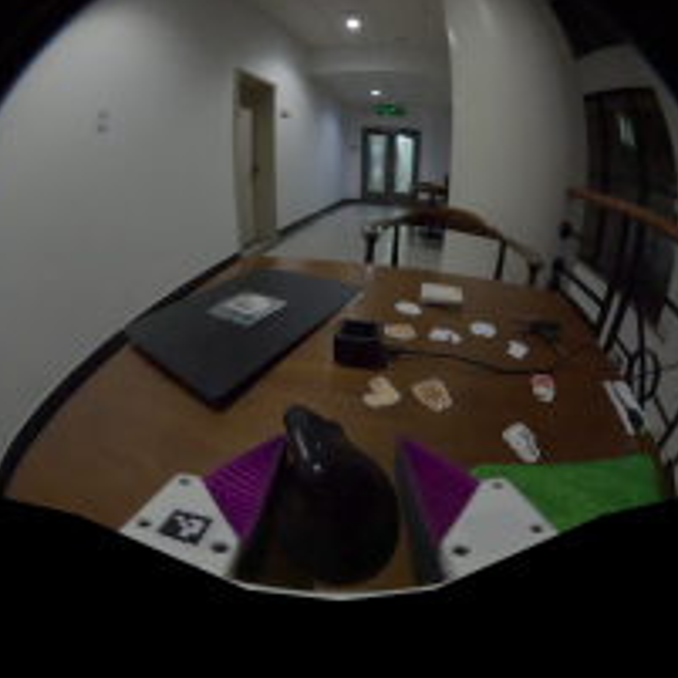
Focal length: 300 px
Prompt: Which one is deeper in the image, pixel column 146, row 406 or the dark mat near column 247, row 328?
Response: The dark mat near column 247, row 328, by depth.

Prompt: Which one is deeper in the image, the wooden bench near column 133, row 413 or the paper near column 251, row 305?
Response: The paper, by depth.

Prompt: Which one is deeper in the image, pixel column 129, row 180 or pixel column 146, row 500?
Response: Pixel column 129, row 180, by depth.

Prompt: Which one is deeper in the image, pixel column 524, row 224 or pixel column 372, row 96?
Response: Pixel column 372, row 96, by depth.

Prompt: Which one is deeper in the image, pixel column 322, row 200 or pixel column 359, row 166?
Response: Pixel column 359, row 166, by depth.

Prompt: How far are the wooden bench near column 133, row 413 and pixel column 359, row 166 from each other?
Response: 6805 millimeters or so.

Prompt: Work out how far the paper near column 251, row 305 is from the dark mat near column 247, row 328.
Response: approx 64 millimeters

